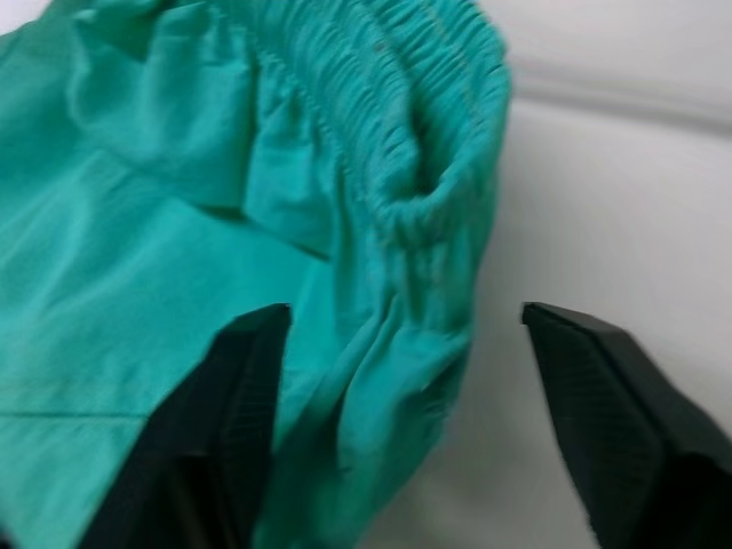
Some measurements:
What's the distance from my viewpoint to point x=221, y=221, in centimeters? 14.7 cm
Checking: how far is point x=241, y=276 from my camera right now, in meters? 0.139 m
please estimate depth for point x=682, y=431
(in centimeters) 6.0 cm
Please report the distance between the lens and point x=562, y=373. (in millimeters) 84 mm
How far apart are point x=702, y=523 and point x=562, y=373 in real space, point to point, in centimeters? 2.9 cm
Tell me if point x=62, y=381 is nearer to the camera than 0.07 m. nope
